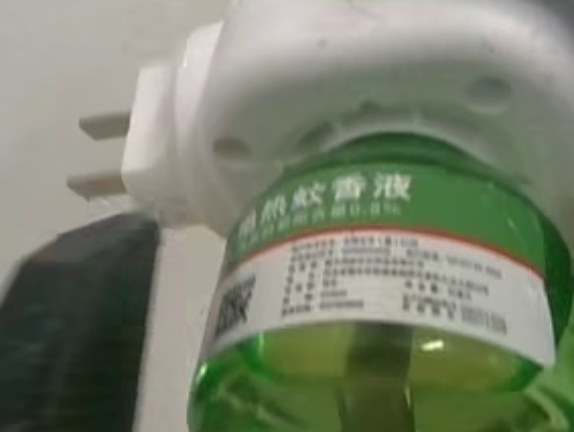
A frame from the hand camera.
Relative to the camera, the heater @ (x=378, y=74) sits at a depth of 3 inches.
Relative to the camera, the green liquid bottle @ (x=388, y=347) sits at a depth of 3 inches.
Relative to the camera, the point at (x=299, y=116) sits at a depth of 4 inches.
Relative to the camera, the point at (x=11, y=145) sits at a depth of 8 inches.
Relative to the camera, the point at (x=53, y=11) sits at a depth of 9 inches.
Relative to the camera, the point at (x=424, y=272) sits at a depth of 3 inches.
